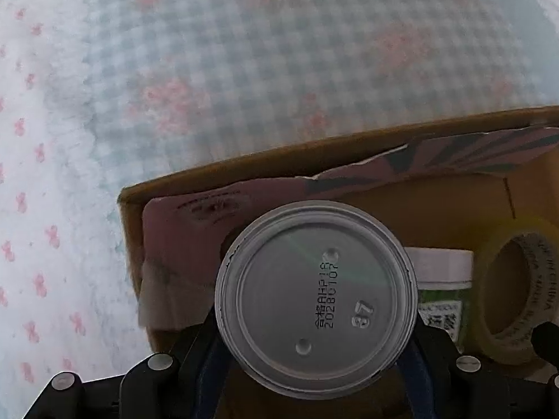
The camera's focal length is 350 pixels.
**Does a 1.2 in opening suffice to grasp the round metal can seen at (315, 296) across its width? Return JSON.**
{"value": false}

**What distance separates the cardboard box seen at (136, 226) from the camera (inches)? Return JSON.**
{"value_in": 4.1}

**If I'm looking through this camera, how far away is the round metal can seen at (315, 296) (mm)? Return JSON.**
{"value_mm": 85}

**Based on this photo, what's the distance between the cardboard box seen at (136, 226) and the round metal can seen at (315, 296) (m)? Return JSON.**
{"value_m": 0.066}

